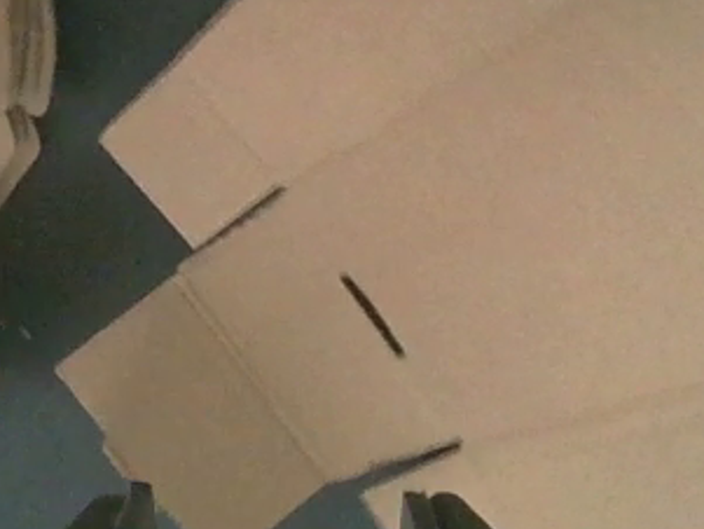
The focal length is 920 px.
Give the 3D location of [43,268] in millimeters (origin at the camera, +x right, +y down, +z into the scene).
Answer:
(-137, 2, 396)

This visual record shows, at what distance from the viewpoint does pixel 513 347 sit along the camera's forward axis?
252 millimetres

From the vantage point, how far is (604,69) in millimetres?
202

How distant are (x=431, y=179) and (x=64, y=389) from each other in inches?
10.31

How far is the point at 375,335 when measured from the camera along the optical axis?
283 millimetres

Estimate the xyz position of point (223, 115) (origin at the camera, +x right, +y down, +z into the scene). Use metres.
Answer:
(-0.039, -0.045, 0.272)

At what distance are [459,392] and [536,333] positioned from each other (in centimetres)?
3.6

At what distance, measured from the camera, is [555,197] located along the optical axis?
0.223 metres

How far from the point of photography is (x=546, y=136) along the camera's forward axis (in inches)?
8.56

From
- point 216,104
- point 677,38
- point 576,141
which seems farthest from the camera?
point 216,104

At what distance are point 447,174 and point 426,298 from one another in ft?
0.134

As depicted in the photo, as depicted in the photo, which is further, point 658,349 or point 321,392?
point 321,392

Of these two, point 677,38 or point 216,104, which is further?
point 216,104

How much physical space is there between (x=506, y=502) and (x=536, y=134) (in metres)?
0.117

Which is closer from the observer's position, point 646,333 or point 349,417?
point 646,333

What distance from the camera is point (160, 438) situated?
29.7 centimetres

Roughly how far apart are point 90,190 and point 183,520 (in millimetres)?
131

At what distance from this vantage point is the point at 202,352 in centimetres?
31.1

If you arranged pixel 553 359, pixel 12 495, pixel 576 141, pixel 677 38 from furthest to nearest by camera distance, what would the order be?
pixel 12 495
pixel 553 359
pixel 576 141
pixel 677 38

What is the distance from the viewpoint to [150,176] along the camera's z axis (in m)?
0.293

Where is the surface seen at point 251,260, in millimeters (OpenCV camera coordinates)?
(-33, -1, 299)

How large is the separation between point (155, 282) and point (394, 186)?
5.16 inches

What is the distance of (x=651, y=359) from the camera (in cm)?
22.7
